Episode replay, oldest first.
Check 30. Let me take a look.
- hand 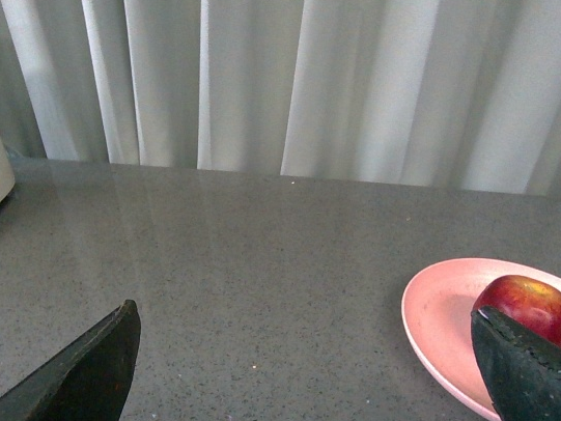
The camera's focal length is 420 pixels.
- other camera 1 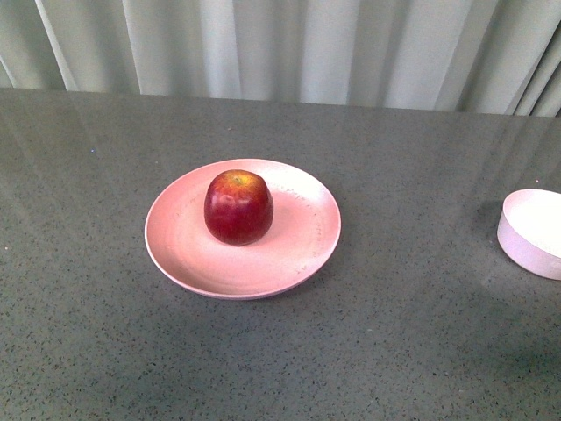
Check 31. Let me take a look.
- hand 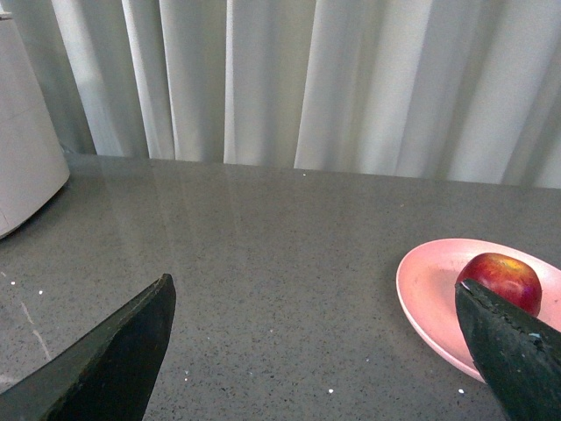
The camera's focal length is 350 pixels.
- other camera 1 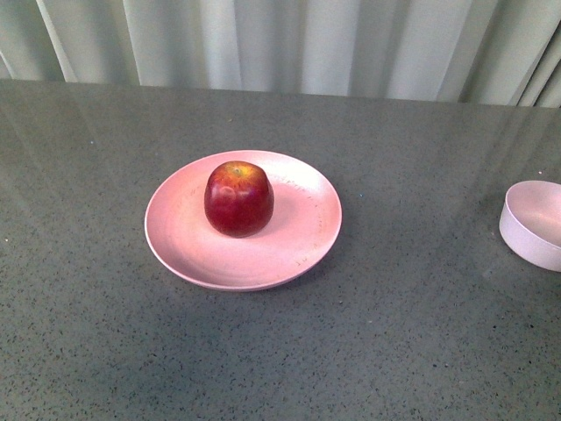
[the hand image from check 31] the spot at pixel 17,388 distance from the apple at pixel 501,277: 0.407 metres
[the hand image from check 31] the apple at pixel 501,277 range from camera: 0.359 metres
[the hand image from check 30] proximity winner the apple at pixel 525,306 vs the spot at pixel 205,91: the apple at pixel 525,306
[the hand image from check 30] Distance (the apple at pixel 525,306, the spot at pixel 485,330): 0.321 metres
